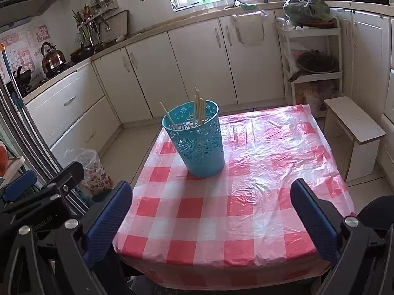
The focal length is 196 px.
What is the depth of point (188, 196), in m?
0.44
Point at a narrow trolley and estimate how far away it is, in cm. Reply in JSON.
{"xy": [313, 77], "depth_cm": 102.8}
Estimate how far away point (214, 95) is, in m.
1.48
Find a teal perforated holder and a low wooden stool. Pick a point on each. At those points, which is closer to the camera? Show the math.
Teal perforated holder: at (197, 137), depth ≈ 40.3 cm
Low wooden stool: at (354, 131), depth ≈ 67.7 cm
Comparison: 40.3 < 67.7
Closer: teal perforated holder
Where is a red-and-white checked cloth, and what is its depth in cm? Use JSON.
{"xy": [244, 201], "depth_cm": 39.5}
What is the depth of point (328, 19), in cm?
82.5
